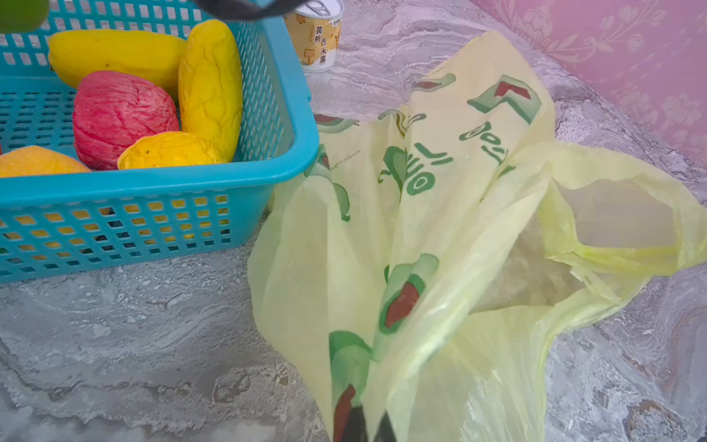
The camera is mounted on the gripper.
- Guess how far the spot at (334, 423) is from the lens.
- 9.1 centimetres
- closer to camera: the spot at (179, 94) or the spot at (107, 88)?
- the spot at (107, 88)
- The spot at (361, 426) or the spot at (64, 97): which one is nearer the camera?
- the spot at (361, 426)
